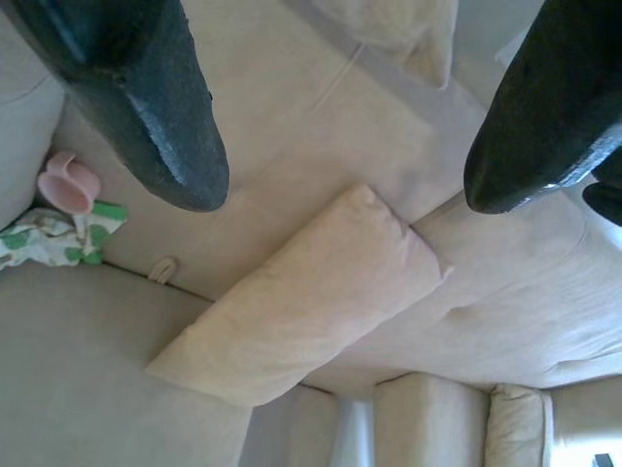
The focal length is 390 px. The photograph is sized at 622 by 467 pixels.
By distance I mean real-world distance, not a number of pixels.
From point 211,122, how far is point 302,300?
0.600 m

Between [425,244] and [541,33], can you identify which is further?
[425,244]

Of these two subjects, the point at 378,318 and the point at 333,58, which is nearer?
the point at 333,58

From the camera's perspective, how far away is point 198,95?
7.6cm

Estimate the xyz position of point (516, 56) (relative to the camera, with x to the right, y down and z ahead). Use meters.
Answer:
(0.043, -0.036, 0.081)

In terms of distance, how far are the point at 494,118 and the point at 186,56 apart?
0.067 metres

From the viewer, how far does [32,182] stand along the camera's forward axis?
58.2cm

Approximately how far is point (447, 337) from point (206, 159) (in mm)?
897

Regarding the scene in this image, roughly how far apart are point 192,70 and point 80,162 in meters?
0.600

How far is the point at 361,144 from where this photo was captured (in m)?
0.533

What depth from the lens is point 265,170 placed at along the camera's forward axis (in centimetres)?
58.6

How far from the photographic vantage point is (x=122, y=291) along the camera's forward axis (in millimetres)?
875

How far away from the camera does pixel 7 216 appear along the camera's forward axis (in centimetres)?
61.5

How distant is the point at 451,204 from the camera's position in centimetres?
63.8

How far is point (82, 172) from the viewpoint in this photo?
582mm

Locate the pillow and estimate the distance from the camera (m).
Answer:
[302, 303], 0.673 m

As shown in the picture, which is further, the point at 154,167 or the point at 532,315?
the point at 532,315

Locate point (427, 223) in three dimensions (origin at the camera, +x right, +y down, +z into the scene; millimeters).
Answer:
(202, -11, 671)
